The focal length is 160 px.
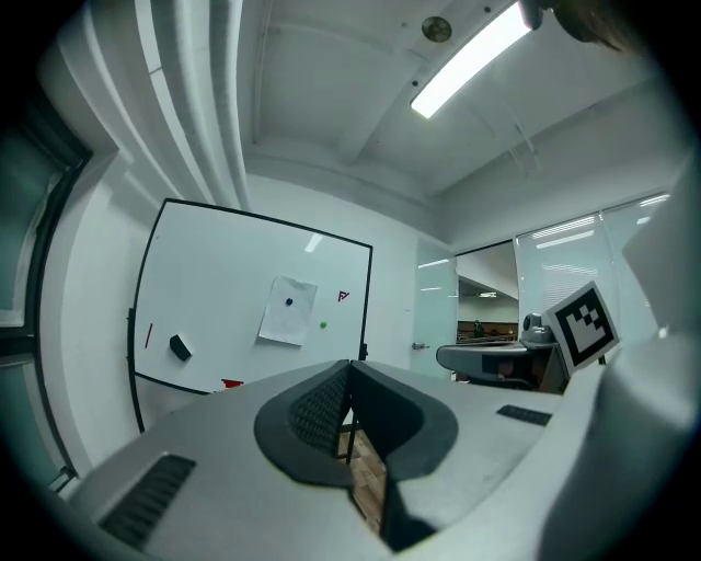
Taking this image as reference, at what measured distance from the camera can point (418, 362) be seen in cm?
184.0

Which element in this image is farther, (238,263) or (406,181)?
(406,181)

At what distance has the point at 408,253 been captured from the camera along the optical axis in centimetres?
201.6

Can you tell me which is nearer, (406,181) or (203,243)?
(203,243)

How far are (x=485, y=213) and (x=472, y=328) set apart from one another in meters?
1.905

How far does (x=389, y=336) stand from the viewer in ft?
5.642

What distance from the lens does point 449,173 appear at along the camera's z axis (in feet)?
6.880

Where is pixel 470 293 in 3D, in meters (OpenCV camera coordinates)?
(2.210, 0.225, 2.670)

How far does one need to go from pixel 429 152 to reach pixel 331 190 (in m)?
1.509

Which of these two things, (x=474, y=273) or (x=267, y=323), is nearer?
(x=267, y=323)

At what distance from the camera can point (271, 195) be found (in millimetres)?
1435

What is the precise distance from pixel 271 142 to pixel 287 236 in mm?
1805

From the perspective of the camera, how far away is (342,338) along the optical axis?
842 millimetres

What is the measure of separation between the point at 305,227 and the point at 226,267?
43.3 centimetres

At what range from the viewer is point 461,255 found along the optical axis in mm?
2431

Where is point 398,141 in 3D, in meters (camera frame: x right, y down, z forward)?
(0.623, -1.838, 1.760)

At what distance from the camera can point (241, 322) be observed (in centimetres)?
64.8
